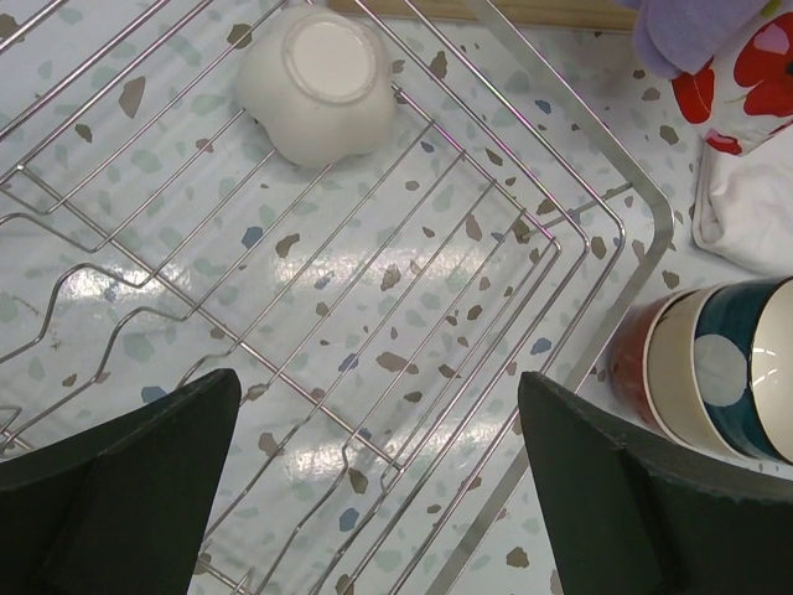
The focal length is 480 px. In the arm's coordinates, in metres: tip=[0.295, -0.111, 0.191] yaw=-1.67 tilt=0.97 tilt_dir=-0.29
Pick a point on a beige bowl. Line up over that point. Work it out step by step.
Beige bowl: pixel (675, 397)
Going straight down, the gripper lands at: (314, 363)
Gap right in the picture ≈ 0.215 m
Gap up in the picture ≈ -0.020 m
Picture right, in the arm's axes = (cos(yaw), sin(yaw)) = (cos(-1.67), sin(-1.67)) = (-0.099, -0.995)
Picture up, in the arm's axes = (-sin(yaw), cos(yaw)) = (0.995, -0.099)
Move = gap right · picture right + gap up · picture up = 0.215 · (-0.099, -0.995) + (-0.020) · (0.995, -0.099) = (-0.041, -0.212) m
New position = tip + move = (0.295, -0.111) + (-0.041, -0.212) = (0.254, -0.323) m
Distance to move = √((-0.041)² + (-0.212)²) = 0.216 m
Lined up already (within 0.02 m)? 0.216 ≥ 0.02, so no
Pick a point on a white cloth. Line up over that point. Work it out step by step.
White cloth: pixel (745, 192)
Going straight down, the gripper lands at: (314, 363)
Gap right in the picture ≈ 0.357 m
Gap up in the picture ≈ 0.143 m
Picture right, in the arm's axes = (cos(yaw), sin(yaw)) = (cos(-1.67), sin(-1.67)) = (-0.099, -0.995)
Picture up, in the arm's axes = (-sin(yaw), cos(yaw)) = (0.995, -0.099)
Move = gap right · picture right + gap up · picture up = 0.357 · (-0.099, -0.995) + 0.143 · (0.995, -0.099) = (0.107, -0.369) m
New position = tip + move = (0.295, -0.111) + (0.107, -0.369) = (0.402, -0.480) m
Distance to move = √(0.107² + (-0.369)²) = 0.384 m
Lined up already (within 0.02 m)? 0.384 ≥ 0.02, so no
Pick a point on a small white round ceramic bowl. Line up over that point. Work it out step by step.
Small white round ceramic bowl: pixel (315, 77)
Going straight down, the gripper lands at: (314, 363)
Gap right in the picture ≈ -0.012 m
Gap up in the picture ≈ 0.158 m
Picture right, in the arm's axes = (cos(yaw), sin(yaw)) = (cos(-1.67), sin(-1.67)) = (-0.099, -0.995)
Picture up, in the arm's axes = (-sin(yaw), cos(yaw)) = (0.995, -0.099)
Move = gap right · picture right + gap up · picture up = -0.012 · (-0.099, -0.995) + 0.158 · (0.995, -0.099) = (0.158, -0.004) m
New position = tip + move = (0.295, -0.111) + (0.158, -0.004) = (0.453, -0.115) m
Distance to move = √(0.158² + (-0.004)²) = 0.158 m
Lined up already (within 0.02 m)? 0.158 ≥ 0.02, so no
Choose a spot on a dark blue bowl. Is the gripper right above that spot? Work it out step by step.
Dark blue bowl: pixel (727, 321)
Going straight down, the gripper lands at: (314, 363)
Gap right in the picture ≈ 0.223 m
Gap up in the picture ≈ 0.026 m
Picture right, in the arm's axes = (cos(yaw), sin(yaw)) = (cos(-1.67), sin(-1.67)) = (-0.099, -0.995)
Picture up, in the arm's axes = (-sin(yaw), cos(yaw)) = (0.995, -0.099)
Move = gap right · picture right + gap up · picture up = 0.223 · (-0.099, -0.995) + 0.026 · (0.995, -0.099) = (0.004, -0.224) m
New position = tip + move = (0.295, -0.111) + (0.004, -0.224) = (0.299, -0.335) m
Distance to move = √(0.004² + (-0.224)²) = 0.224 m
Lined up (within 0.02 m)? 0.224 ≥ 0.02, so no
